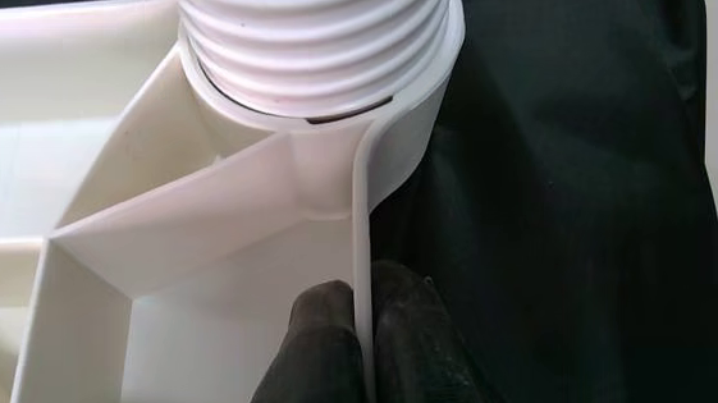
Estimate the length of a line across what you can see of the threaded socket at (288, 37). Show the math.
True size ≈ 4.7 cm
Endpoints: (188, 37), (429, 37)
Size in the image = 429 - 188 = 241 px
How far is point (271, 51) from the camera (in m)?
0.09
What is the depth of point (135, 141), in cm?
13.9
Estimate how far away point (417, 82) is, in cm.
10.5
